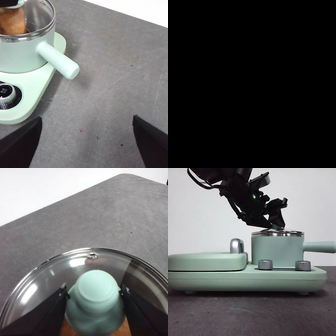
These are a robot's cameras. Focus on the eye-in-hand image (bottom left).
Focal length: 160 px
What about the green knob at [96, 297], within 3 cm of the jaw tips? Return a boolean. True
